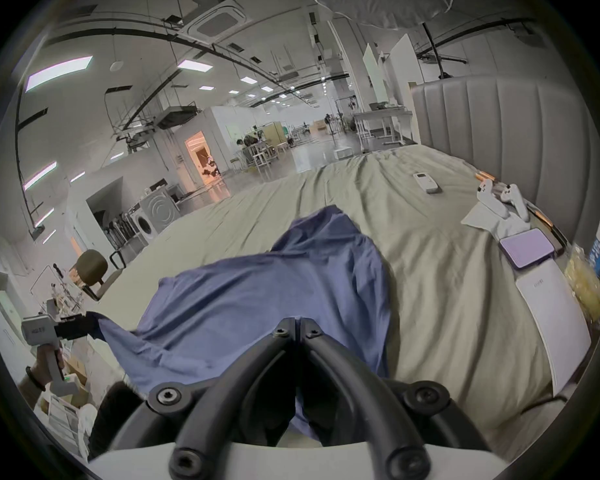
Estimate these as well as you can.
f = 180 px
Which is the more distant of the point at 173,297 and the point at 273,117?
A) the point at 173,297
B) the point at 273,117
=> B
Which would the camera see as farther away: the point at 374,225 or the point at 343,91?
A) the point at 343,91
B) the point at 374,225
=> A
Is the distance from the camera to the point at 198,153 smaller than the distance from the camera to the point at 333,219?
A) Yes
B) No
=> B
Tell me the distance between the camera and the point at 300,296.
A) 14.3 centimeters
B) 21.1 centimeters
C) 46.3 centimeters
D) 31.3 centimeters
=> D
